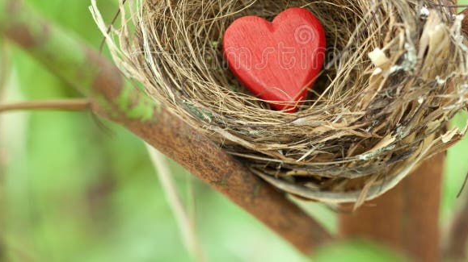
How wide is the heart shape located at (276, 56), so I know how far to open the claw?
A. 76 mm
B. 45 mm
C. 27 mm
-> C
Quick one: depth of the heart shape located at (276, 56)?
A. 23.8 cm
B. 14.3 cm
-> A
